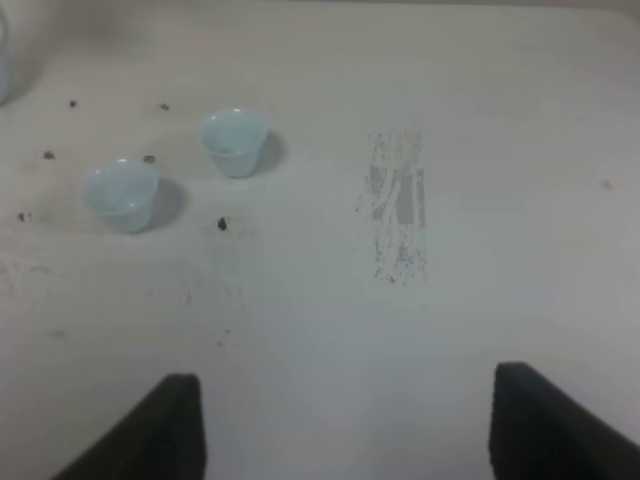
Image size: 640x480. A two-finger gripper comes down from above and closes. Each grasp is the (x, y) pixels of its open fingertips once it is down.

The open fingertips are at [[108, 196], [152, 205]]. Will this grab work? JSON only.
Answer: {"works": false, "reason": "too_narrow"}

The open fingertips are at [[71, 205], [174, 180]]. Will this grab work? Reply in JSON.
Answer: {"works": true}

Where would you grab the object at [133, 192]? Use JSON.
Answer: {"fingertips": [[80, 214], [171, 201]]}

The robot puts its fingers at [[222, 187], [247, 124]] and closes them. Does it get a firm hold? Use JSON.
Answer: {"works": true}

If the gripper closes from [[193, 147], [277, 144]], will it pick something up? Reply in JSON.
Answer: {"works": true}

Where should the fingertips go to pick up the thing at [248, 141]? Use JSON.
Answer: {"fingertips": [[187, 154], [282, 146]]}

